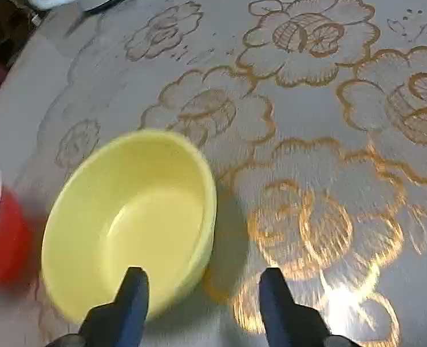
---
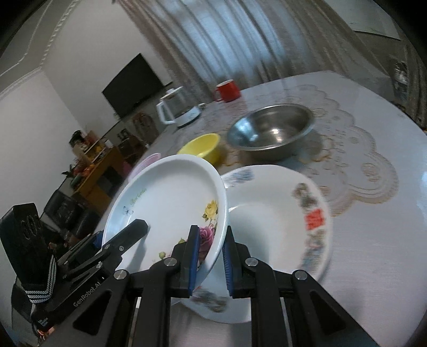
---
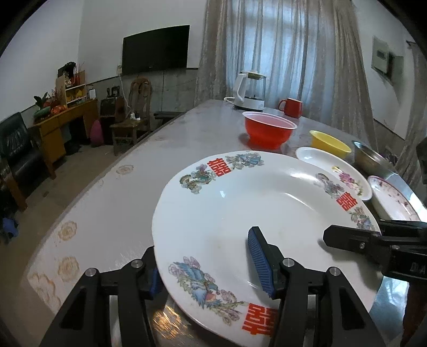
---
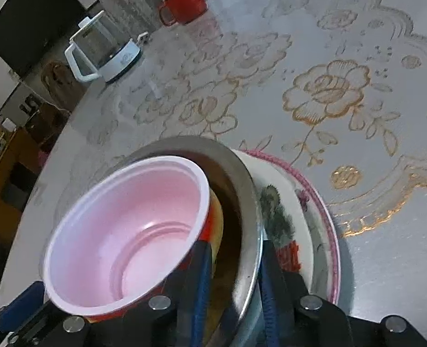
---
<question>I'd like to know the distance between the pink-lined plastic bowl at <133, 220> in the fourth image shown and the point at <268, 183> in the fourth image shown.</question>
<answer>Approximately 3.6 in.</answer>
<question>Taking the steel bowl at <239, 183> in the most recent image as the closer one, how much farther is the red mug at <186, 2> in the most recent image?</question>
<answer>Just about 17.9 in.</answer>
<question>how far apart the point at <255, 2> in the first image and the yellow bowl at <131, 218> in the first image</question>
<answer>That's roughly 8.9 in.</answer>
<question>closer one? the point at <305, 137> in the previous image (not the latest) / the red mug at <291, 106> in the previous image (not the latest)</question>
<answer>The point at <305, 137> in the previous image (not the latest), it seems.</answer>
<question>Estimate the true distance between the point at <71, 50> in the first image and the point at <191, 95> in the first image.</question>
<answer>Around 10.1 in.</answer>
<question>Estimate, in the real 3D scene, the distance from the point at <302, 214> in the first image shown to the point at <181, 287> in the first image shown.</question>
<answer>It comes to 3.0 in.</answer>
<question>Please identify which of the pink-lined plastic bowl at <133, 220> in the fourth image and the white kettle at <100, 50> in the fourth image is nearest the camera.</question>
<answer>It's the pink-lined plastic bowl.</answer>
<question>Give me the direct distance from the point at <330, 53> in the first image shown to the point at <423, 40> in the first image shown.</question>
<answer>~2.8 in</answer>
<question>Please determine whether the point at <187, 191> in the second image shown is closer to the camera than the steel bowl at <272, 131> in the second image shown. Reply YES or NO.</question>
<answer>YES</answer>
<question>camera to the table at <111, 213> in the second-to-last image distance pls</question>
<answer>It's 5.5 in away.</answer>
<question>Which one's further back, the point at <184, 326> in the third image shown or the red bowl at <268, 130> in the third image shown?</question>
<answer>The red bowl at <268, 130> in the third image shown is deeper.</answer>
